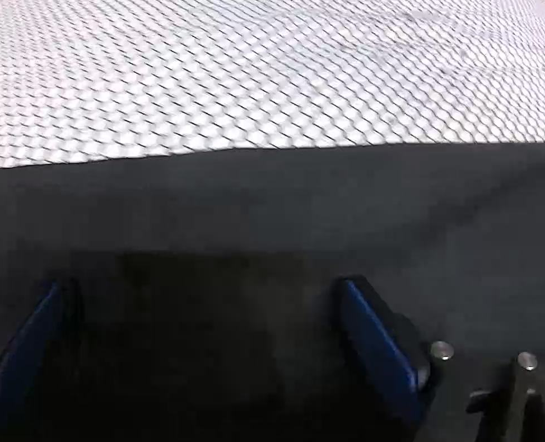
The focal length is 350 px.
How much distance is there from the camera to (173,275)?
0.376ft

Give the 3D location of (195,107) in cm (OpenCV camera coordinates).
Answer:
(-3.7, -5.6, 15.8)

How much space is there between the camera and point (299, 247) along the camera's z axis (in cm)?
12.5

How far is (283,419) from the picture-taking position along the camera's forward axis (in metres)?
0.098

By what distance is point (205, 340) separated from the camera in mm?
107

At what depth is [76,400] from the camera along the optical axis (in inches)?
3.53

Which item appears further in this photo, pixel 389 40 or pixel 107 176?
pixel 389 40

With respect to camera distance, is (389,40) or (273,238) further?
(389,40)

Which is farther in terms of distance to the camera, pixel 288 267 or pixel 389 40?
pixel 389 40

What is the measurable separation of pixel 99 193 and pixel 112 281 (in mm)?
37

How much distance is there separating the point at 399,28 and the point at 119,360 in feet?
0.898

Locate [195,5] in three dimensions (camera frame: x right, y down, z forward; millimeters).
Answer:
(-49, -154, 204)

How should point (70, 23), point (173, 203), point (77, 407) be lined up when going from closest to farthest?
point (77, 407) < point (173, 203) < point (70, 23)

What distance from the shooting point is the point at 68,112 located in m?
0.147

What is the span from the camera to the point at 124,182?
125 mm

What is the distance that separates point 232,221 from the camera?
125 mm

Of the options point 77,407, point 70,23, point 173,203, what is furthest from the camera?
point 70,23

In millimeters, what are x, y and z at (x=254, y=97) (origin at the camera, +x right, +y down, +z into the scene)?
(-8, -63, 166)

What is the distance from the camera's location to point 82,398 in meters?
0.091

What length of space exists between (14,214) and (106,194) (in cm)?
4.4

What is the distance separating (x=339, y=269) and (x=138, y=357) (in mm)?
76

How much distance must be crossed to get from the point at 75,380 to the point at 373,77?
211 millimetres
